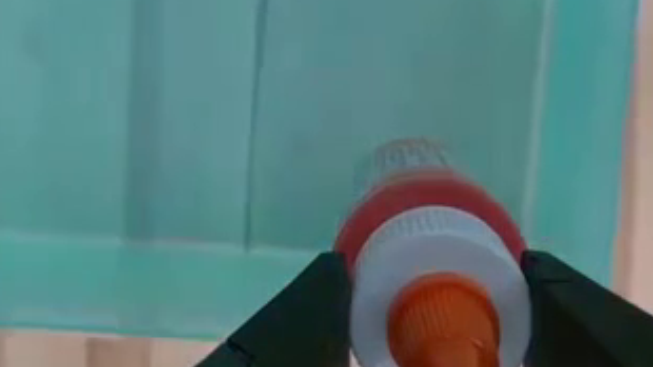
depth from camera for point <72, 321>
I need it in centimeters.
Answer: roughly 26.5cm
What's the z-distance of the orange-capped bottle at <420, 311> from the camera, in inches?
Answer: roughly 3.5in
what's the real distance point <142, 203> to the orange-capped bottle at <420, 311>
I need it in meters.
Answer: roughly 0.183m
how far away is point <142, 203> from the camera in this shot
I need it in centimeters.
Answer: roughly 25.5cm
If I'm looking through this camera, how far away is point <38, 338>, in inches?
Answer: roughly 10.5in
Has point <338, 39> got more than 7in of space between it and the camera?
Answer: yes
